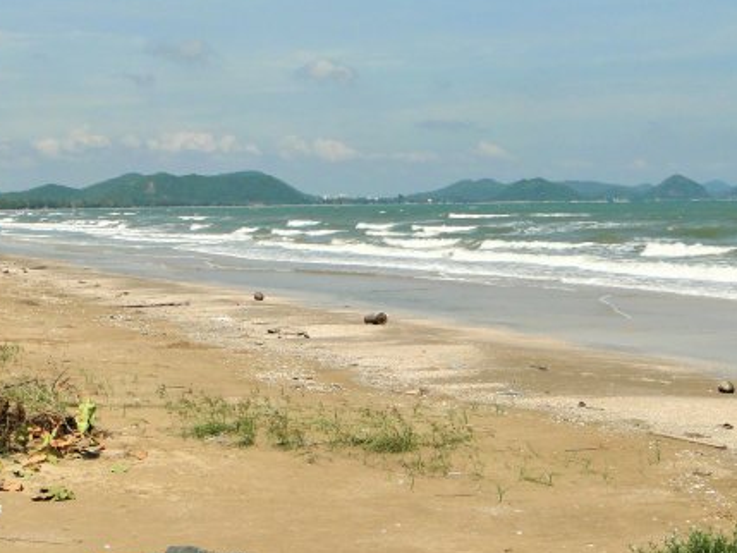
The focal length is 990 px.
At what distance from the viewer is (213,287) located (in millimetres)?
26993

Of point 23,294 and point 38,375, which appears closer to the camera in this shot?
point 38,375

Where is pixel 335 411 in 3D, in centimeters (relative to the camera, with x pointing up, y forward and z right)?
(-140, 1035, -34)

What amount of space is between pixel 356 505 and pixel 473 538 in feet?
3.41

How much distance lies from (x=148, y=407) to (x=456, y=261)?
28.5m

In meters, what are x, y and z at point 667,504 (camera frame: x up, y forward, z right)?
(-1.70, 7.60, 2.23)

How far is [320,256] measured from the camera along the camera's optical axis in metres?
42.9

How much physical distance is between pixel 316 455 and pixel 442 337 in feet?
27.8

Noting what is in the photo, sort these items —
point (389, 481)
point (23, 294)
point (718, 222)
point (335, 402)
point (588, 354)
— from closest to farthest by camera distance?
point (389, 481)
point (335, 402)
point (588, 354)
point (23, 294)
point (718, 222)

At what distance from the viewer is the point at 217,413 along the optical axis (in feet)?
32.5

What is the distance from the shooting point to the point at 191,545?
6296 mm

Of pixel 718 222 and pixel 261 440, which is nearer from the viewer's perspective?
pixel 261 440

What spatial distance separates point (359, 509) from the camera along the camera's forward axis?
23.8 feet

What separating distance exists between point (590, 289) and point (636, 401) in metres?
14.7

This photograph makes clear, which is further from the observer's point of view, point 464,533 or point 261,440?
point 261,440

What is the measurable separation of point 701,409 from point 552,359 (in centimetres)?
371

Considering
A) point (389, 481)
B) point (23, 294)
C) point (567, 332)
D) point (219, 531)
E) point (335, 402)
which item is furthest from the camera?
point (23, 294)

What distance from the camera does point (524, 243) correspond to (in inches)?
1850

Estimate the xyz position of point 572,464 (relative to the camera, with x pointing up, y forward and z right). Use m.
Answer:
(-1.60, 8.62, 1.74)

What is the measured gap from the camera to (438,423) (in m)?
9.93

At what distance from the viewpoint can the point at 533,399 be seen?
37.9ft

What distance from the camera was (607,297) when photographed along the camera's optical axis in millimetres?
23734

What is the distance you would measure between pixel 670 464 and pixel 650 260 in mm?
27384
